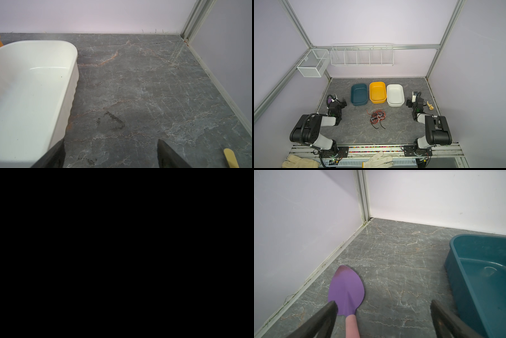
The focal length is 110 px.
Question: The pale yellow utensil near [233, 164]: still ahead of the fingertips after they advance 5.3 centimetres in the direction they face? Answer yes or no.
Answer: No

Question: Give the two-axis move, ignoring depth, that centers the gripper on the pale yellow utensil near [233, 164]. (in centimeters)
Answer: right: 16.9 / down: 6.8

